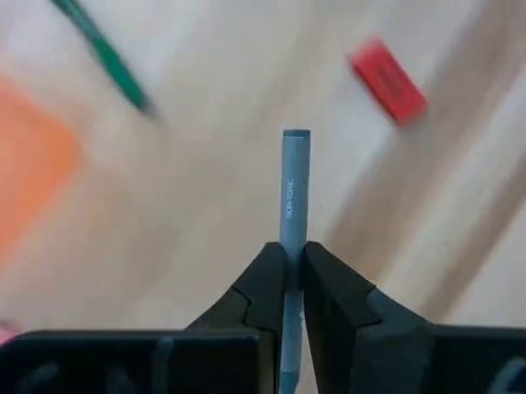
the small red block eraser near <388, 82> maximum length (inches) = 2
